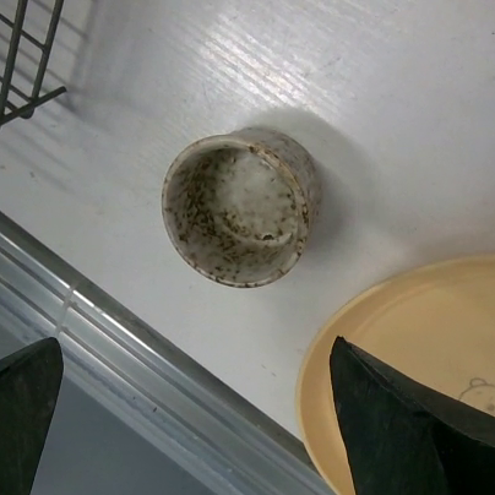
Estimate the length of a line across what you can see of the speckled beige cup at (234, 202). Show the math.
Real size ≈ 7.1 cm
Endpoints: (165, 179), (311, 228)
Apparent size = √((311 − 165)² + (228 − 179)²) = 154 px
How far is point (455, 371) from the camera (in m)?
0.245
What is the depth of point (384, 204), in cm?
22.5
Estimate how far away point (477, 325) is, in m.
0.229
